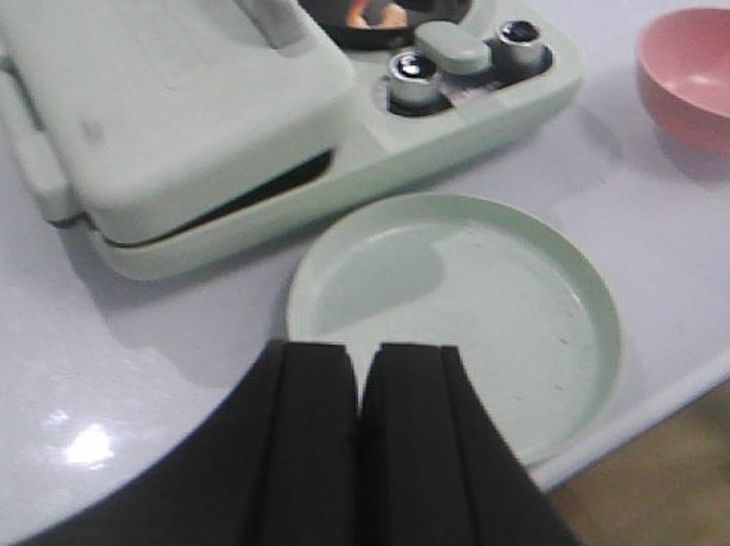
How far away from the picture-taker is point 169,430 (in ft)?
1.282

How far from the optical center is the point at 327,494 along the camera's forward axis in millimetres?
82

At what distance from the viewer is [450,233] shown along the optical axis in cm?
47.1

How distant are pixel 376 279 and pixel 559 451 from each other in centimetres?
14.6

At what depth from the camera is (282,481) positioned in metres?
0.084

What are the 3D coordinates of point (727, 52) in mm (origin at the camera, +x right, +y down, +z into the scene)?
(280, -170, 560)

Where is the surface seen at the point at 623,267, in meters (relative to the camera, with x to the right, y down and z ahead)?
(0.162, -0.004, 0.463)

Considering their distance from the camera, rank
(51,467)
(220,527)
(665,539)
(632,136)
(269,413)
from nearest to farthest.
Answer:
(220,527) → (269,413) → (51,467) → (632,136) → (665,539)

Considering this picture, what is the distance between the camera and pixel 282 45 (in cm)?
40.6

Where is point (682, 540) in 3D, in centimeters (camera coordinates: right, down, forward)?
(48.8, 40.9, 115.9)

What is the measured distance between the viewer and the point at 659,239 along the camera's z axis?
0.478 m

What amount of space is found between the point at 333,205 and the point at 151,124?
0.383 feet

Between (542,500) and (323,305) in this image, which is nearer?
(542,500)

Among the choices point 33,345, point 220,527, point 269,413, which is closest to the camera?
point 220,527

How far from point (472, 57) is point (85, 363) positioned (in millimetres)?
283

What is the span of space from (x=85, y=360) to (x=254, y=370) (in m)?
0.344

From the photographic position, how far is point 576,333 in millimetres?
424

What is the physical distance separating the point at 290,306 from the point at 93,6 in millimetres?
225

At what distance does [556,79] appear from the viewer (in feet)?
1.599

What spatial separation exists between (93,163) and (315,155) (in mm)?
126

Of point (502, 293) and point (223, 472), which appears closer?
point (223, 472)

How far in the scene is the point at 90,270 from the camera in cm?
45.8

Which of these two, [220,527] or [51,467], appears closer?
[220,527]
